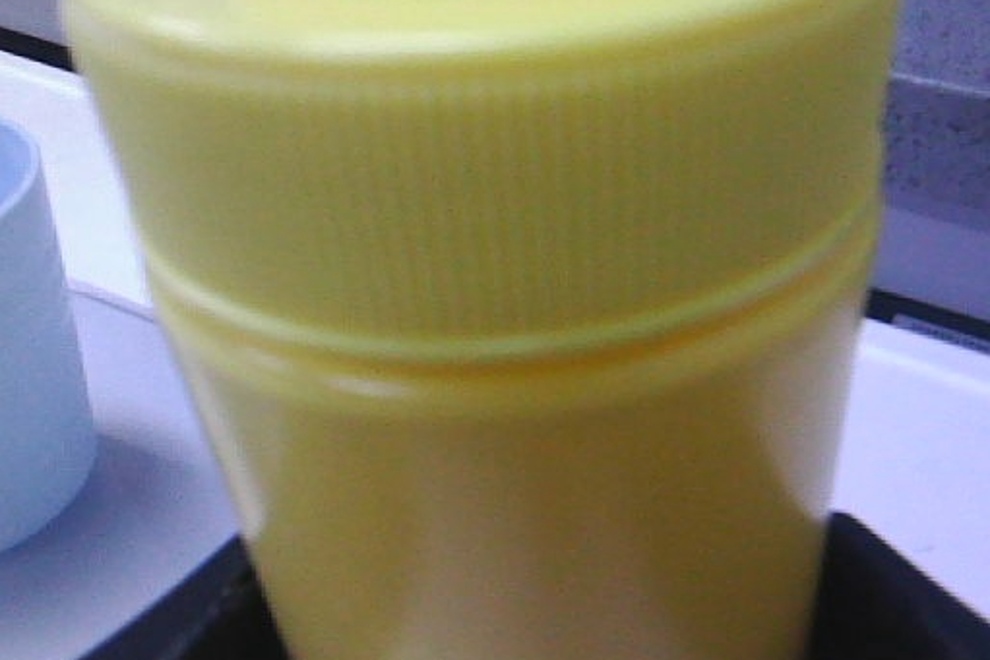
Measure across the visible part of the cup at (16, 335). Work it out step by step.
Physical size ≈ 9.1 cm
Opposite edges: (16, 128), (16, 542)
Apparent size = 542 − 128 = 414 px
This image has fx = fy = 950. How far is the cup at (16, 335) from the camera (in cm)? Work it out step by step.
Depth = focal length × physical size / apparent size = 950 × 9.1 / 414 = 20.9 cm
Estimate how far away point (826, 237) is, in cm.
8.1
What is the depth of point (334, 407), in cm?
6.4
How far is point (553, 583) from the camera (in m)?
0.072
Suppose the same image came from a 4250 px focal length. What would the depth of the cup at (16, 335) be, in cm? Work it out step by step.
Depth = focal length × physical size / apparent size = 4250 × 9.1 / 414 = 93.4 cm
